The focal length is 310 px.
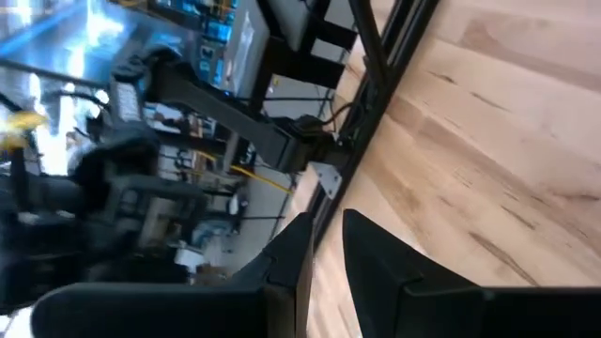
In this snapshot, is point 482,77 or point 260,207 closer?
point 482,77

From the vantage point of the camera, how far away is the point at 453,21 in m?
0.388

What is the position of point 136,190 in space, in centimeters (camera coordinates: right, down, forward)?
(-10.1, 1.1, 18.4)

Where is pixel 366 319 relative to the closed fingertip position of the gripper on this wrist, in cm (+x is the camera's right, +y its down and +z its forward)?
(0.7, 2.0, -3.0)

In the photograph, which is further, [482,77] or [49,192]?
[482,77]

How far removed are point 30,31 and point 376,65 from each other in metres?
0.845

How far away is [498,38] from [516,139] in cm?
11.8

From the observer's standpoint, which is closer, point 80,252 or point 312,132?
point 80,252

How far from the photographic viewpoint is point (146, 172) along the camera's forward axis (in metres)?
0.317

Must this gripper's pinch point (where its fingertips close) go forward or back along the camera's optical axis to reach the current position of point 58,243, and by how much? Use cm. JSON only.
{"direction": "forward", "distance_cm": 8.7}

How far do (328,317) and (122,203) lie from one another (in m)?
0.471

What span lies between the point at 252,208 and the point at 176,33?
3.090 meters

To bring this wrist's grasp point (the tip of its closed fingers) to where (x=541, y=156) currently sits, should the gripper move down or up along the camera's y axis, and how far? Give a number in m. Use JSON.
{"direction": "up", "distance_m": 0.033}

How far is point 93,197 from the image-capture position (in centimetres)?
27.2

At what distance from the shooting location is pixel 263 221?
11.755ft

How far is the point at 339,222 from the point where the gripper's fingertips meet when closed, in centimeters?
46.7

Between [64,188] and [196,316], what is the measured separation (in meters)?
0.298

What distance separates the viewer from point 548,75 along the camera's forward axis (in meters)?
0.277

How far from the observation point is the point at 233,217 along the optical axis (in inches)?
167.85

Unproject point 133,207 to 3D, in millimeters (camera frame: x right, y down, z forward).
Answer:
(-108, 23, 192)

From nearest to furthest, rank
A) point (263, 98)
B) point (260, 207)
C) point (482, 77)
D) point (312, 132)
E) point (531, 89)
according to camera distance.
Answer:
1. point (531, 89)
2. point (482, 77)
3. point (312, 132)
4. point (263, 98)
5. point (260, 207)

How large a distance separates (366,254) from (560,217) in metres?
0.267

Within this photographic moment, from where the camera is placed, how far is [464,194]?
339 millimetres

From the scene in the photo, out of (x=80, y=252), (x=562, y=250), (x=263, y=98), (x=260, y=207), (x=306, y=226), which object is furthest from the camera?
(x=260, y=207)

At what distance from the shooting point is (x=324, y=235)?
24.11 inches

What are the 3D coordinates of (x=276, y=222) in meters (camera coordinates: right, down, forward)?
(-0.273, 0.530, 3.167)

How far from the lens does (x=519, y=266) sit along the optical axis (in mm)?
277
